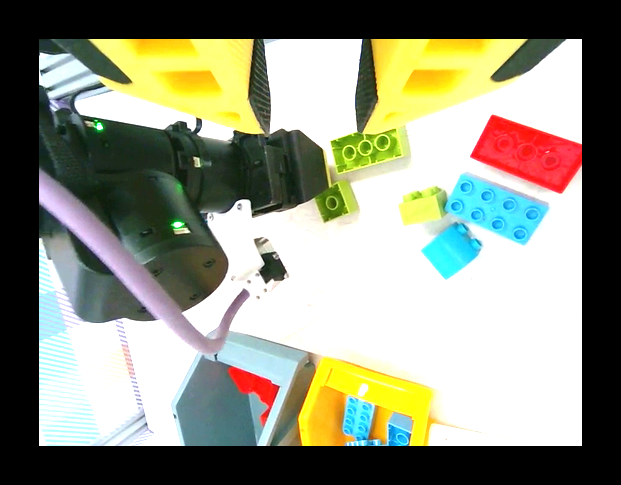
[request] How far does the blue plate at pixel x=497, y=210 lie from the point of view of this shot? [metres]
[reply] 0.244 meters.
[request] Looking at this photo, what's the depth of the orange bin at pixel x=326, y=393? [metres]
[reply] 0.360 meters.
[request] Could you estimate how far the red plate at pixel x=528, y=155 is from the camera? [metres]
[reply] 0.224 meters.
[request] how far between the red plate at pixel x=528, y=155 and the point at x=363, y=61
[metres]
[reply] 0.194 meters.
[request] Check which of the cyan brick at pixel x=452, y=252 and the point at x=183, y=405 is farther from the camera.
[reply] The point at x=183, y=405.
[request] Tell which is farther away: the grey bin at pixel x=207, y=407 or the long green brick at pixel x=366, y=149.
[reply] The grey bin.
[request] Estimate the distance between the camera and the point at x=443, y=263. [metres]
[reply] 0.265 meters.
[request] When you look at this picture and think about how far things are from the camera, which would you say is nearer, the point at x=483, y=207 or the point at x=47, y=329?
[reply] The point at x=483, y=207.
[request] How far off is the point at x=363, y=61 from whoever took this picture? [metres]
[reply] 0.083 meters.
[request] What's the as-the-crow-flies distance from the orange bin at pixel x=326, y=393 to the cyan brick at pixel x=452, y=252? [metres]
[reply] 0.208 meters.
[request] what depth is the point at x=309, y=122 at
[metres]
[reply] 0.332 meters.
